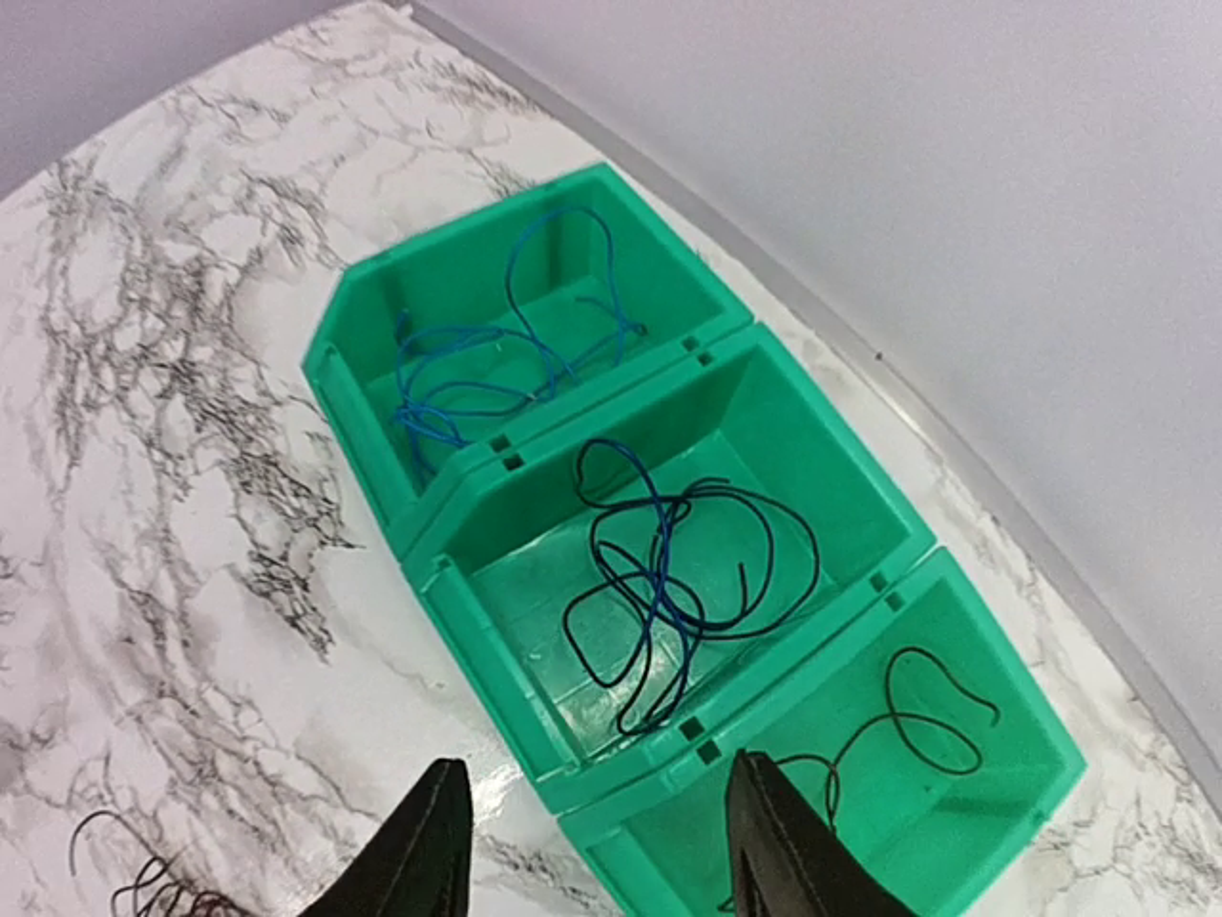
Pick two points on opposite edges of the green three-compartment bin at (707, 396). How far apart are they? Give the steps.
Physical span ≈ 18.0 cm
Edges: (489, 710), (858, 444)
Span in the image = √((858 − 489)² + (710 − 444)²) = 455 px
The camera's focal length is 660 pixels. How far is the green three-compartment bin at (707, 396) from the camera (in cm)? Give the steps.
Distance = focal length × physical span ÷ span in the image = 660 × 18.0 ÷ 455 = 26.1 cm
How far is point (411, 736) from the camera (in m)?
0.27
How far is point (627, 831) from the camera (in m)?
0.21
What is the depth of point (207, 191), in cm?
40.4
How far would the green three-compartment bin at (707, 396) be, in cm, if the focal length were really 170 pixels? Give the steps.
Distance = focal length × physical span ÷ span in the image = 170 × 18.0 ÷ 455 = 6.7 cm
